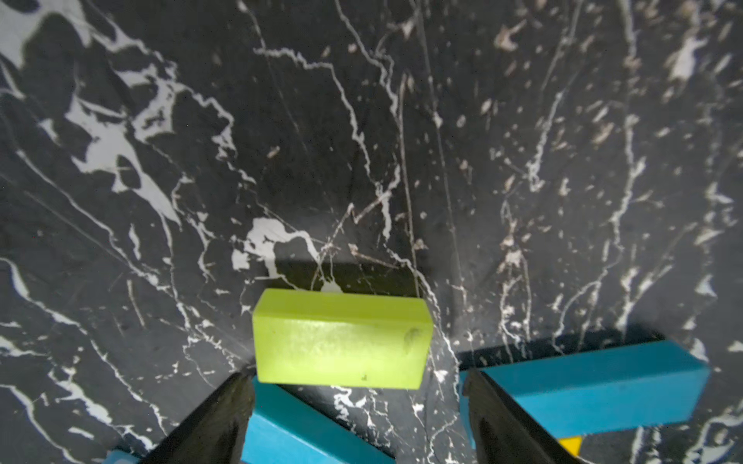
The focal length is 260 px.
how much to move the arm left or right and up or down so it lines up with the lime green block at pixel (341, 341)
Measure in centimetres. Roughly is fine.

1 cm left, 2 cm up.

